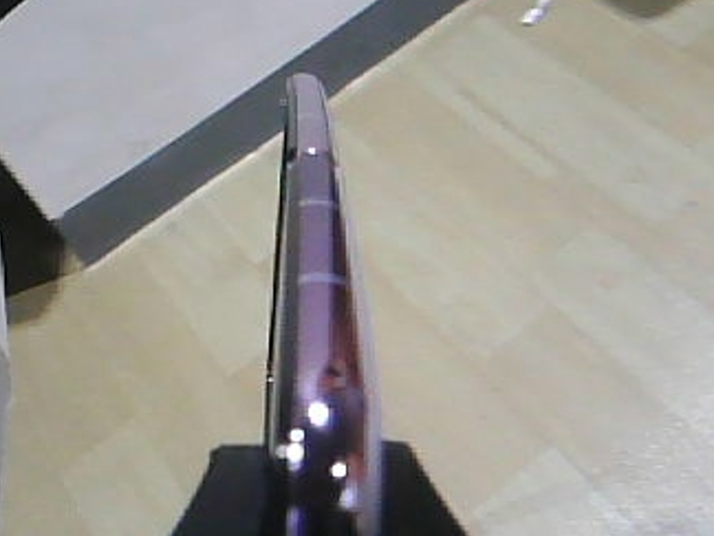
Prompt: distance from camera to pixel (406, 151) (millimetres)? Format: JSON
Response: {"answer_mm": 1567}

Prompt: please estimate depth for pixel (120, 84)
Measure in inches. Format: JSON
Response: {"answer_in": 57.2}

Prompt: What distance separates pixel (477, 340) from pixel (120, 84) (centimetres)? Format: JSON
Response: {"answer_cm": 58.5}

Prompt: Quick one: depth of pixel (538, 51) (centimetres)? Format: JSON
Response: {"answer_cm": 160.5}

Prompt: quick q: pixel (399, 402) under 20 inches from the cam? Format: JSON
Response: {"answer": false}

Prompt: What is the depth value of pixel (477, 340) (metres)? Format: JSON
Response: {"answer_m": 1.346}

